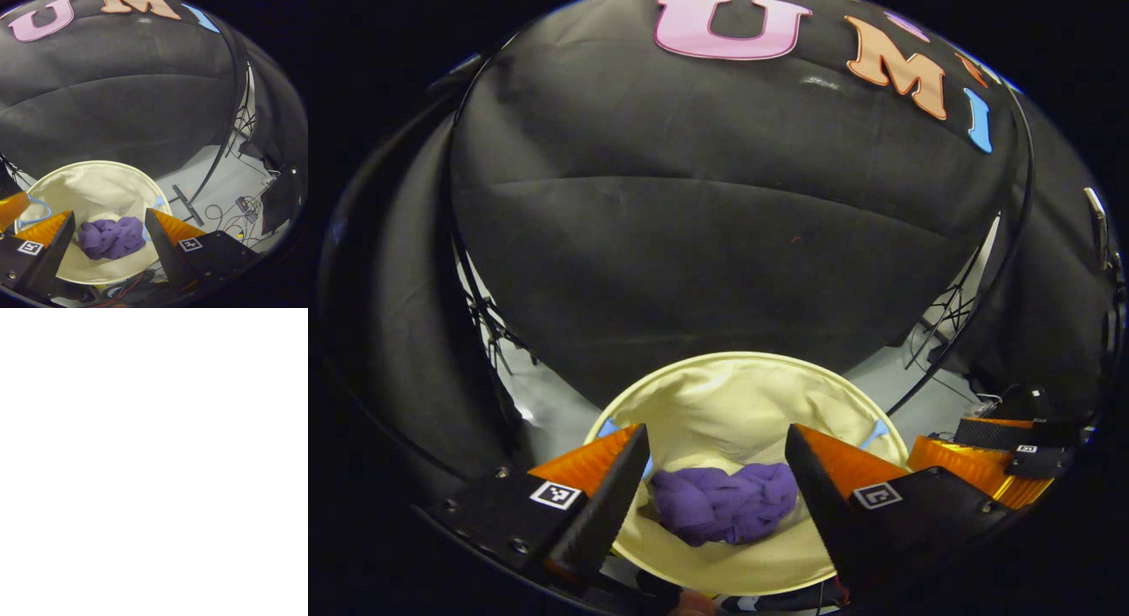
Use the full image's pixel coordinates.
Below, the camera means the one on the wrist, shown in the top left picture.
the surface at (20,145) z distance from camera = 14.9 in
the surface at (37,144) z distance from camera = 16.4 in
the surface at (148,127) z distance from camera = 22.8 in
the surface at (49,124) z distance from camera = 15.6 in
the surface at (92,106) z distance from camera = 16.9 in
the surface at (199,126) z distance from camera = 26.8 in
